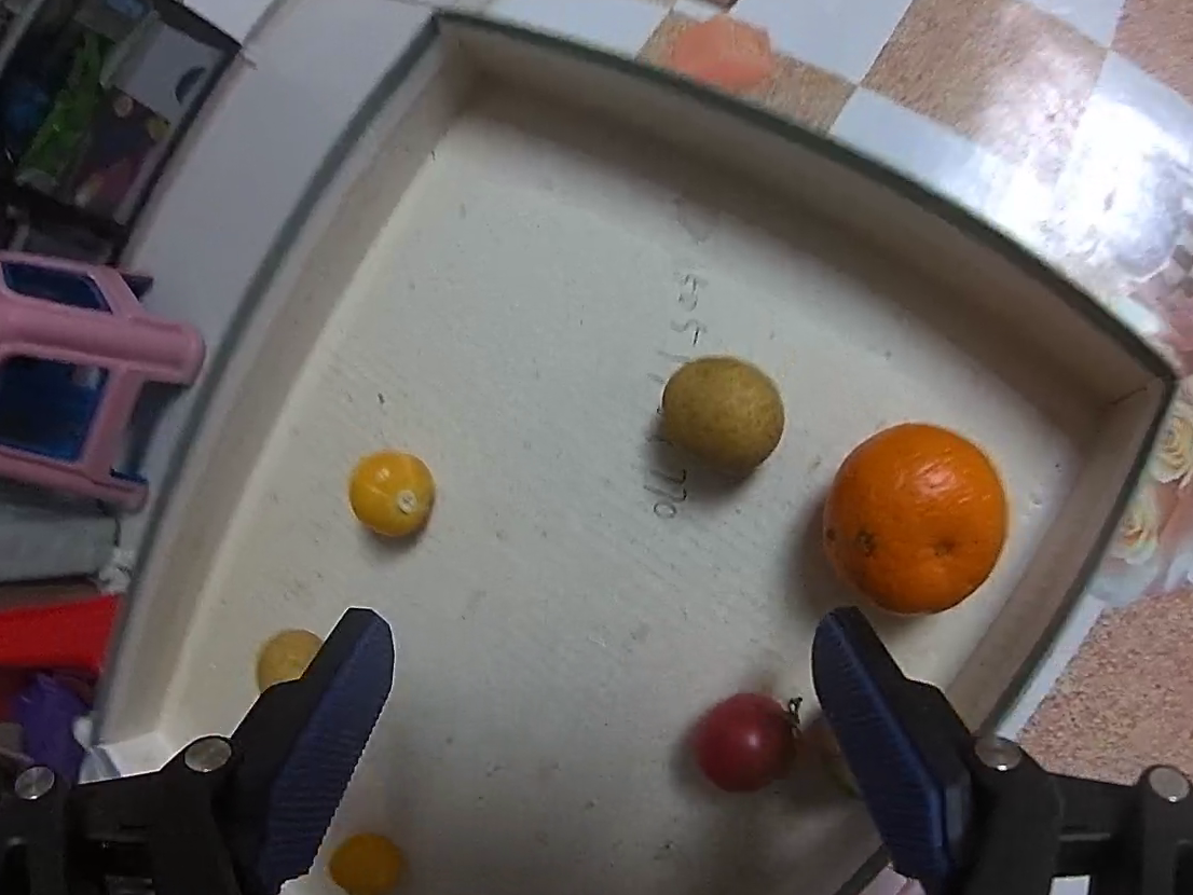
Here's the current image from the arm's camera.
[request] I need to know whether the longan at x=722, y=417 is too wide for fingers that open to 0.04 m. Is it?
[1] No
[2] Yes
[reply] 1
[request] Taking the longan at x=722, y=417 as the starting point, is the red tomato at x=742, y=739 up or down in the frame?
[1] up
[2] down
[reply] 2
